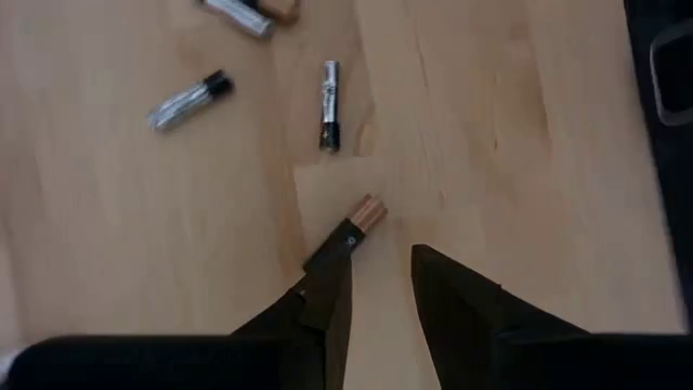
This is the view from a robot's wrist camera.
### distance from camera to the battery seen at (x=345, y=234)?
17.0 centimetres

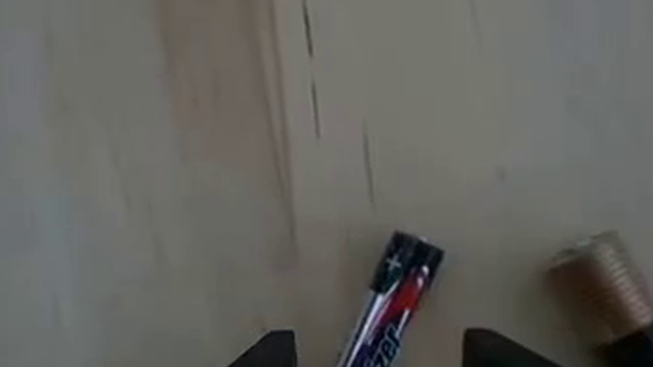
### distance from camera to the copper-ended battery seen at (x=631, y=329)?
11.7 centimetres

